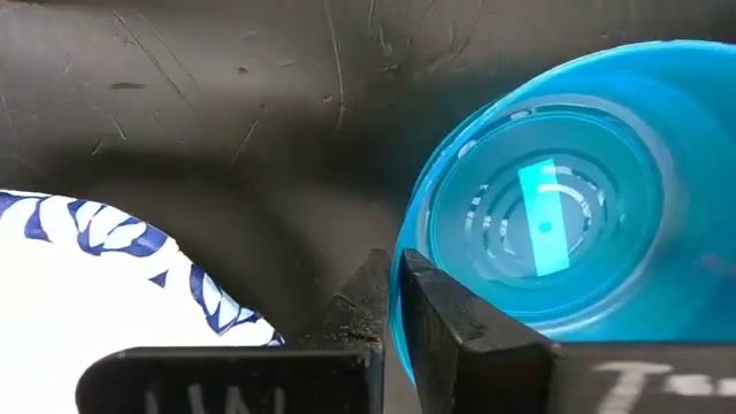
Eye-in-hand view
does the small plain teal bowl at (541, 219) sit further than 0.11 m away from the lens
yes
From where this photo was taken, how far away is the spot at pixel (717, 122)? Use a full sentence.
In this image, the depth of the spot at pixel (717, 122) is roughly 0.108 m.
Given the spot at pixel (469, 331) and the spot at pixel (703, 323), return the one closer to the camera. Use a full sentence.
Between the spot at pixel (469, 331) and the spot at pixel (703, 323), the lens is nearest to the spot at pixel (469, 331).
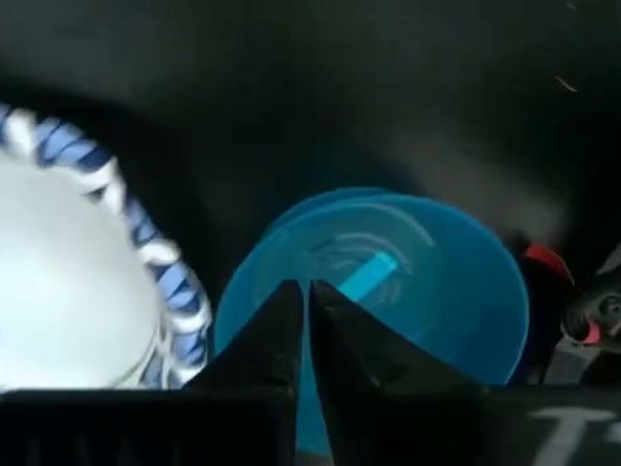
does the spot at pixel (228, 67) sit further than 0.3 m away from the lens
no
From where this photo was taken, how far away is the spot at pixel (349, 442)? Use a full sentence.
In this image, the depth of the spot at pixel (349, 442) is roughly 0.072 m.
